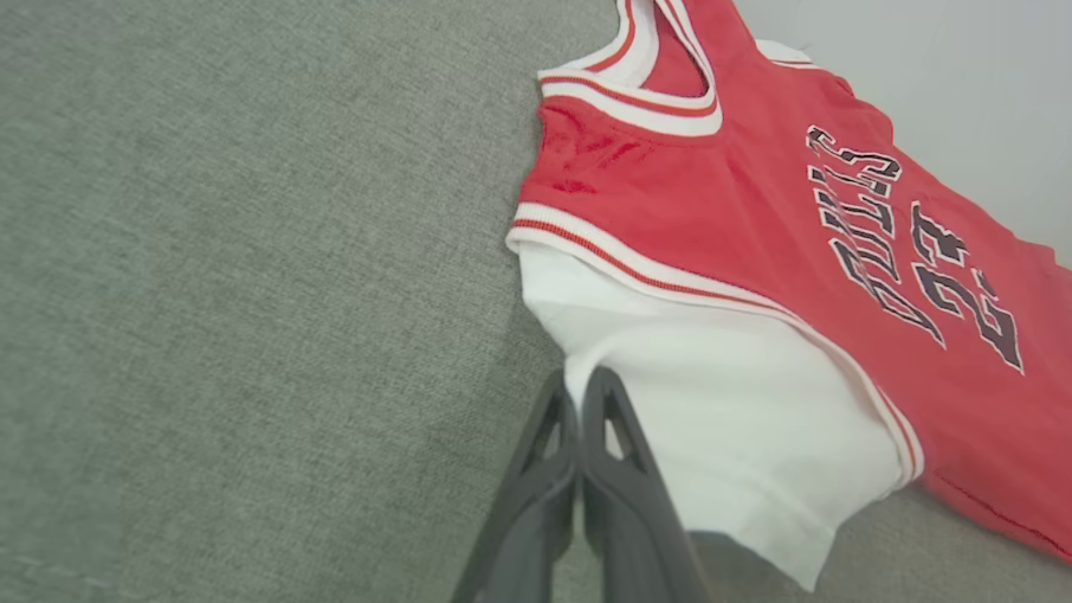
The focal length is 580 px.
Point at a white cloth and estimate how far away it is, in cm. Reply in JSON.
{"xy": [768, 437], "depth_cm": 16.6}
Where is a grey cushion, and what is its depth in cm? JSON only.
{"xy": [185, 358], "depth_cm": 12.6}
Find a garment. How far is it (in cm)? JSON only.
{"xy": [727, 186], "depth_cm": 23.3}
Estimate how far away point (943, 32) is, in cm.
55.3
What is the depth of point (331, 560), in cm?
12.4
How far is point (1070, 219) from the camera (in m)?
0.676
